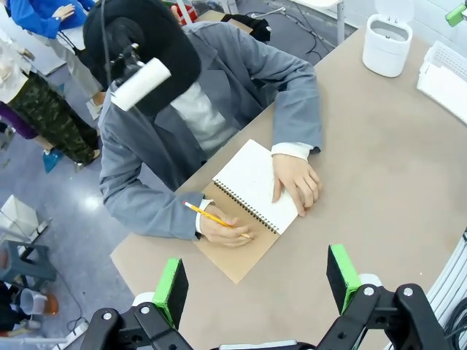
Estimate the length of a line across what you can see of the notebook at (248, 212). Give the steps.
Physical span ≈ 20.4 cm
Edges: (212, 180), (277, 239)
Span in pixels = √((277 − 212)² + (239 − 180)²) = 88 px
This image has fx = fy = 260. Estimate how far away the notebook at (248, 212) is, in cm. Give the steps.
Depth = focal length × physical span / span in pixels = 260 × 20.4 / 88 = 60.3 cm
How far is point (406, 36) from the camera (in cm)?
55.5
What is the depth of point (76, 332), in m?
1.33
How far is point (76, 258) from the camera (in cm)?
161.8
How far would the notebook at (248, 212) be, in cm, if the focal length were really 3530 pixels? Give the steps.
Depth = focal length × physical span / span in pixels = 3530 × 20.4 / 88 = 818.3 cm
